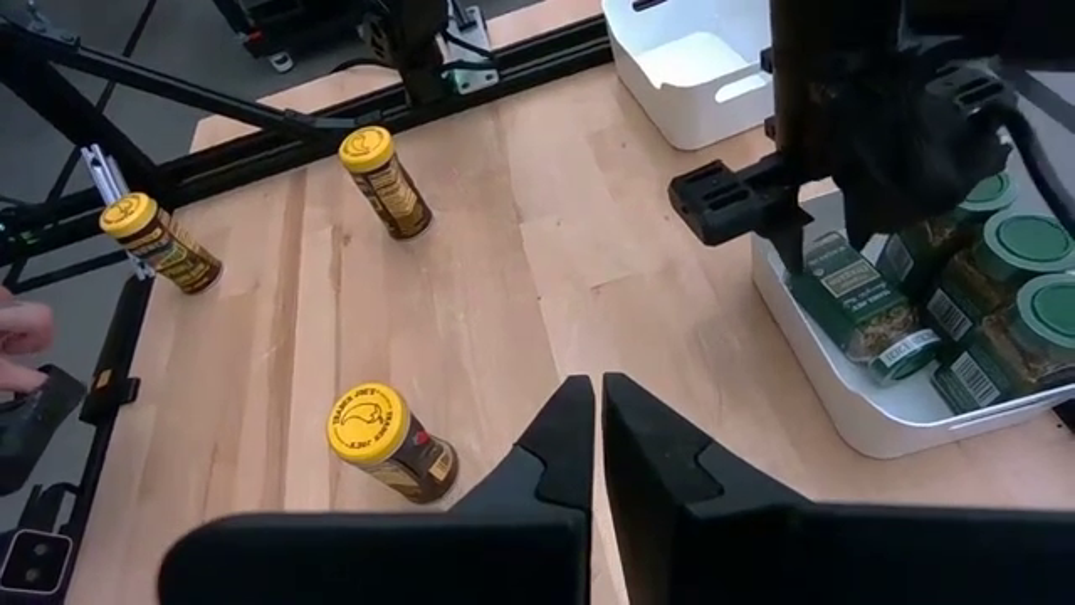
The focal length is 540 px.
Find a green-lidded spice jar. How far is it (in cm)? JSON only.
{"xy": [857, 305], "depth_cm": 35.6}
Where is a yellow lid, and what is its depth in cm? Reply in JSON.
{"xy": [372, 417], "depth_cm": 32.6}
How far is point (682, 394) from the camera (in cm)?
40.1
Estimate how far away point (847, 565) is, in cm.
3.6
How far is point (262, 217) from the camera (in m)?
0.63
